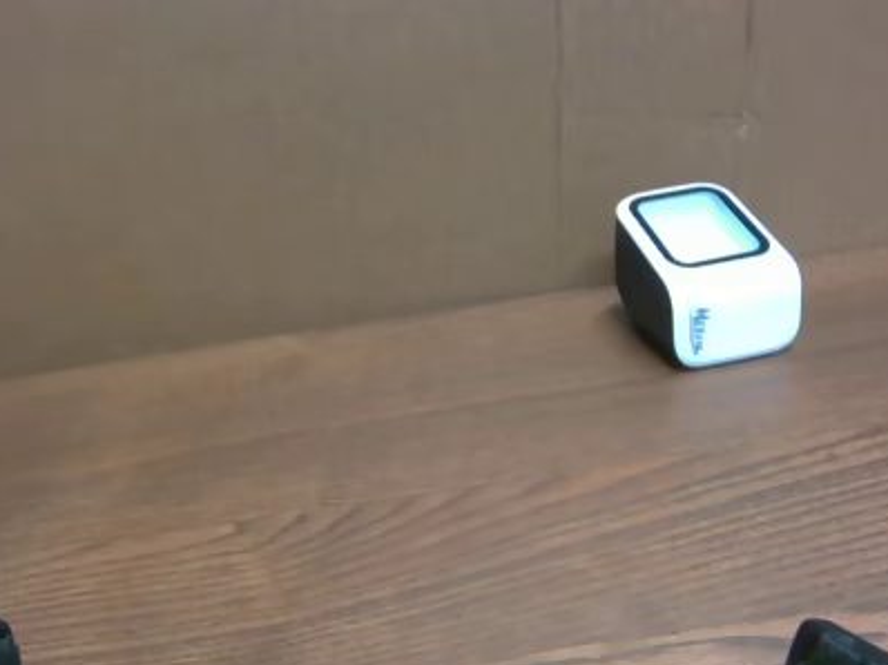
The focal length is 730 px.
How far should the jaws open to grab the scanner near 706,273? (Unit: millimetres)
113 mm
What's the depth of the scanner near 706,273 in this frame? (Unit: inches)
18.1 in
